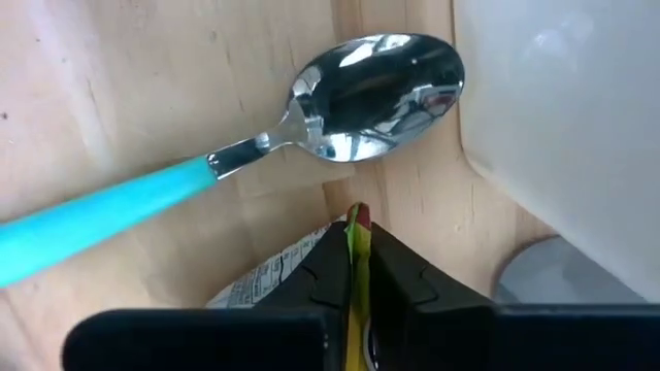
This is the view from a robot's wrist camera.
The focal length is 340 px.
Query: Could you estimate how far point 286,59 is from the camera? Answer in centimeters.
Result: 11.1 cm
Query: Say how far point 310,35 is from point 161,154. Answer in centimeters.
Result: 6.4 cm
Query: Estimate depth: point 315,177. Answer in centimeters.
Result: 12.6 cm
